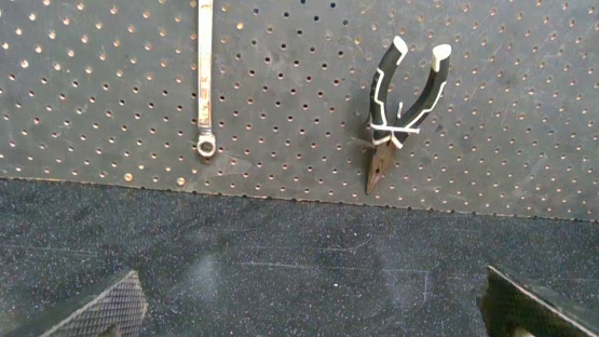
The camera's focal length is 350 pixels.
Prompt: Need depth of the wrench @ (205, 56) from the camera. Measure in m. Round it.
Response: Approx. 0.30 m

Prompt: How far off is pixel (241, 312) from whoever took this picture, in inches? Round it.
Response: Approx. 10 in

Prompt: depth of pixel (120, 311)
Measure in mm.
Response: Approx. 91 mm

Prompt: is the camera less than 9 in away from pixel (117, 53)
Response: No

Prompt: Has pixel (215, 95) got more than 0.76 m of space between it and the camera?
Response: No

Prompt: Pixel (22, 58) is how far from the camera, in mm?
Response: Approx. 300 mm

